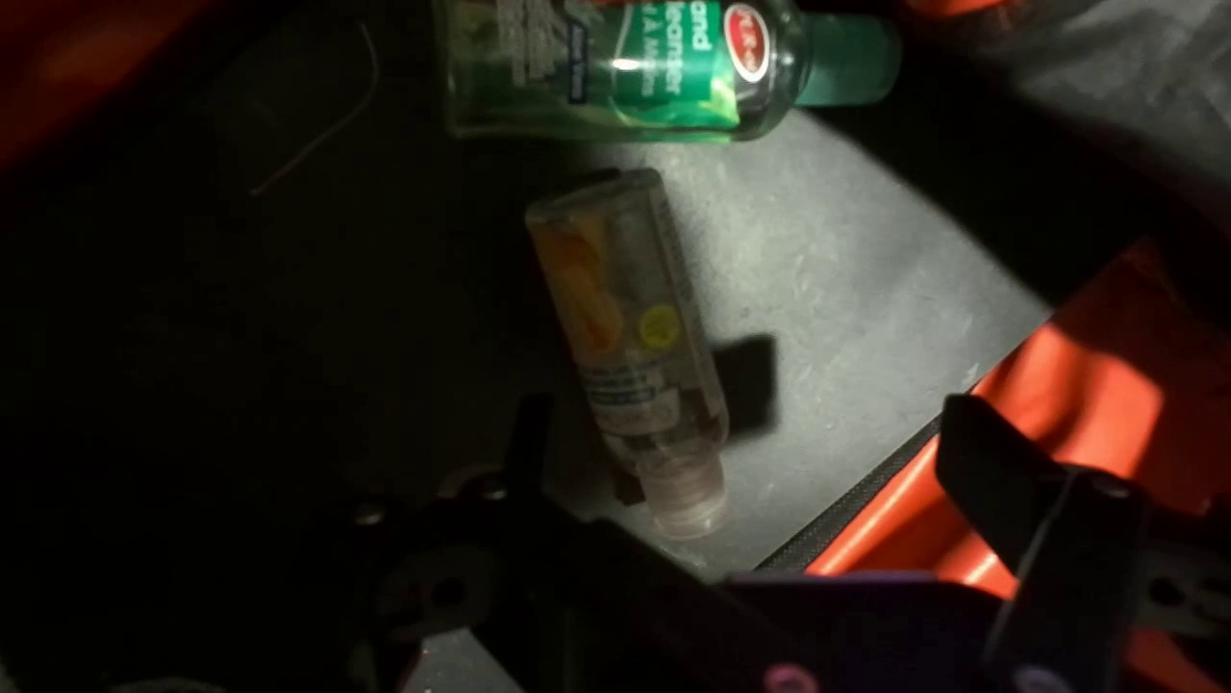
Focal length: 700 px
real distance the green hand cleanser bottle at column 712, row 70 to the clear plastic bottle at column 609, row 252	5 centimetres
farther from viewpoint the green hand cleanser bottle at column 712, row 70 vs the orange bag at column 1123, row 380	the orange bag
